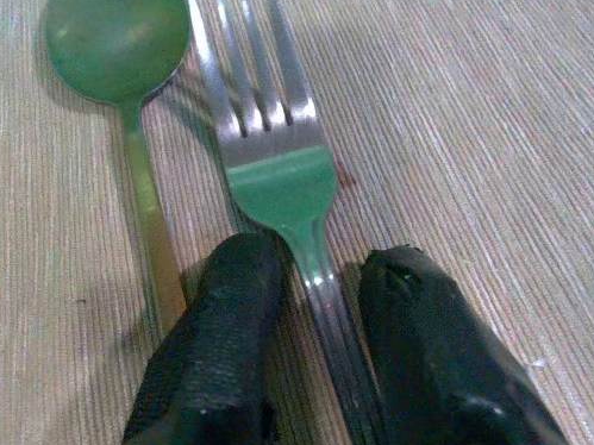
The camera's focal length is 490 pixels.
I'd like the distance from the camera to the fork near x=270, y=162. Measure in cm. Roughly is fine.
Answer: Looks like 11 cm.
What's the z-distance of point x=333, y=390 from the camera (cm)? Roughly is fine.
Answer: About 10 cm.
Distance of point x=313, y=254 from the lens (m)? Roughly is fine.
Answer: Looks like 0.10 m.
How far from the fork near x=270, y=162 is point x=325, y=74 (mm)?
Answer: About 33 mm, straight-line.
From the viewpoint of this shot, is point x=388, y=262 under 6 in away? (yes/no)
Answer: yes
